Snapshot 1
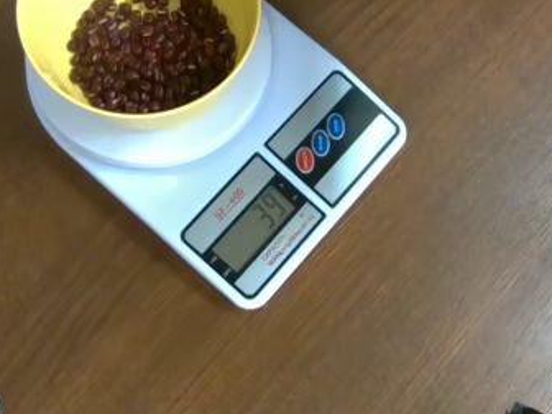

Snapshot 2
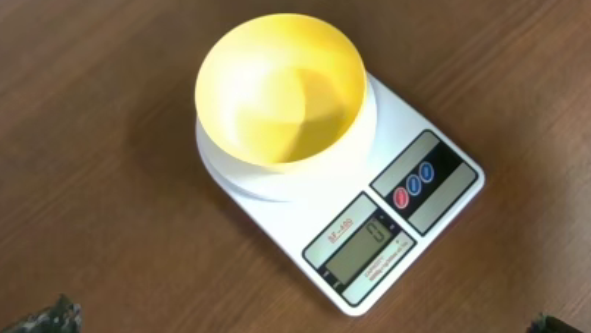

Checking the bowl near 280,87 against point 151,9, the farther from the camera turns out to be point 151,9.
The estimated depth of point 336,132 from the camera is 35 centimetres.
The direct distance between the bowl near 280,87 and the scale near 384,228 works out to 14 centimetres.
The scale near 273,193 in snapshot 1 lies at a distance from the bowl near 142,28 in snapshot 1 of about 12 centimetres.
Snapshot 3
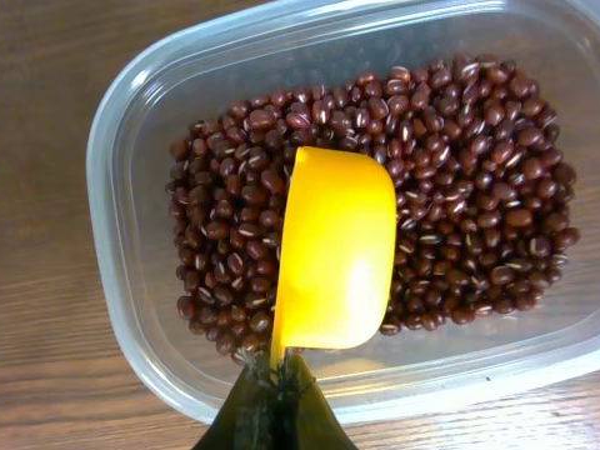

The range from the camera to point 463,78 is 14 centimetres.
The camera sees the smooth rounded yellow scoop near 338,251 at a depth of 10 centimetres.
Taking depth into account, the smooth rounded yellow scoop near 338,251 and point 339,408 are 11 centimetres apart.
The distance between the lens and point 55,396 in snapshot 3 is 18 centimetres.
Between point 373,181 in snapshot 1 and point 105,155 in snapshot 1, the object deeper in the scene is point 373,181 in snapshot 1.
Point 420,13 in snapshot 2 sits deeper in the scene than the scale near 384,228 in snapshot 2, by 9 centimetres.
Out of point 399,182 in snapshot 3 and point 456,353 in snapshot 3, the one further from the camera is point 456,353 in snapshot 3.
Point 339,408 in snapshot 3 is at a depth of 18 centimetres.
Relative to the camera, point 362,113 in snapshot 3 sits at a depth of 14 centimetres.
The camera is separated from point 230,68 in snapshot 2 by 36 centimetres.
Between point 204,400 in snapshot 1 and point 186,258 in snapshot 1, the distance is 8 centimetres.
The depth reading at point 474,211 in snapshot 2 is 37 centimetres.
